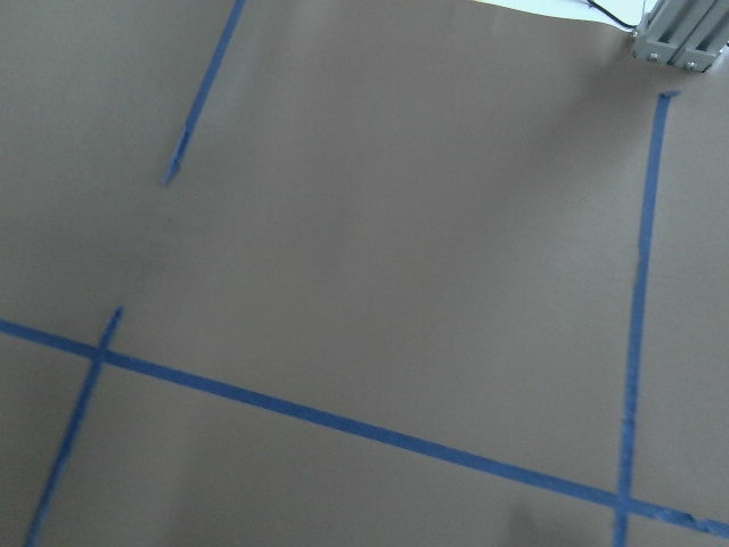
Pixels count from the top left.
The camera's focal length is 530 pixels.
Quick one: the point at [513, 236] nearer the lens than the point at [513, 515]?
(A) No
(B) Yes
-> A
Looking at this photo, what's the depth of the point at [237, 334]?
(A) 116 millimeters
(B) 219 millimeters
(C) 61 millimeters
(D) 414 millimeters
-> D
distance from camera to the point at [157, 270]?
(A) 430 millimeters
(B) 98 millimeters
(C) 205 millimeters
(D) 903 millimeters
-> A
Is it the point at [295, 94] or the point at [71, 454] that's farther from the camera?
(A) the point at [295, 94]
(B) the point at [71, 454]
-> A
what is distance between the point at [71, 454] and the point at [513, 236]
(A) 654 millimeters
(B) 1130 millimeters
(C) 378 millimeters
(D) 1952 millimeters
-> C
